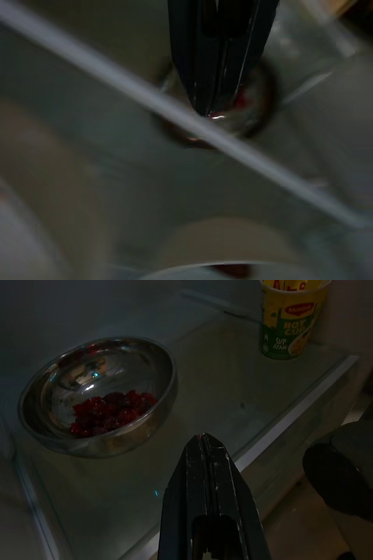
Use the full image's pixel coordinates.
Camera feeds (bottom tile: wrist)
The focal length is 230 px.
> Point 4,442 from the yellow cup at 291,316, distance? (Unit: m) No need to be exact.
0.40 m
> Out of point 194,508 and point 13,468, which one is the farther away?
point 13,468
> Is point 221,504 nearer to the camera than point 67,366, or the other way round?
point 221,504
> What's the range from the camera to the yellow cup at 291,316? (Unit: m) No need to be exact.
0.29 m
